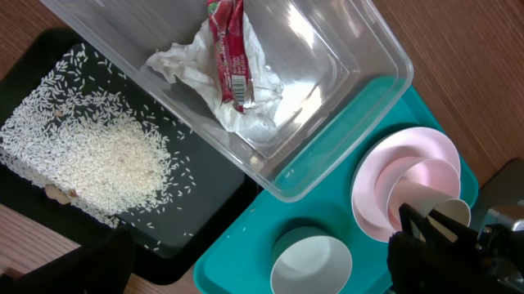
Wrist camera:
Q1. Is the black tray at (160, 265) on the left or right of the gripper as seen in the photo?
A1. I'd say left.

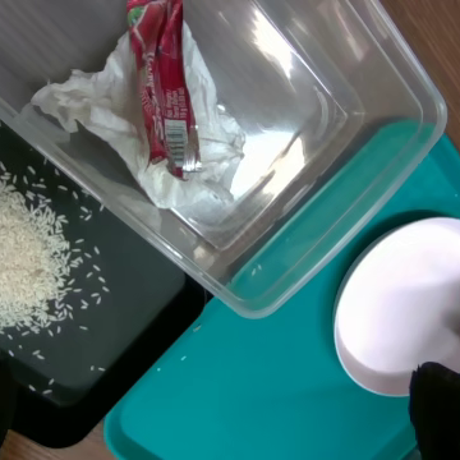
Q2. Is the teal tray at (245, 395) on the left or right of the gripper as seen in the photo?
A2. I'd say right.

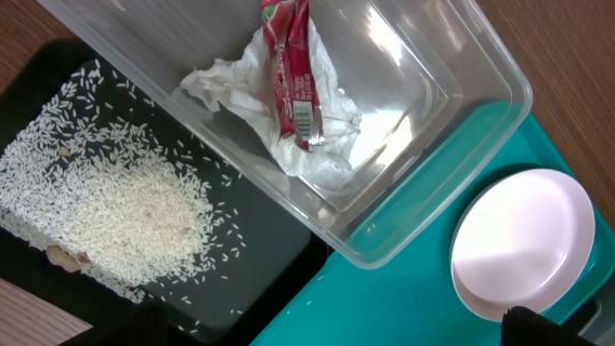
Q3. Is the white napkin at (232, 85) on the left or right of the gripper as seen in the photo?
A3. I'd say left.

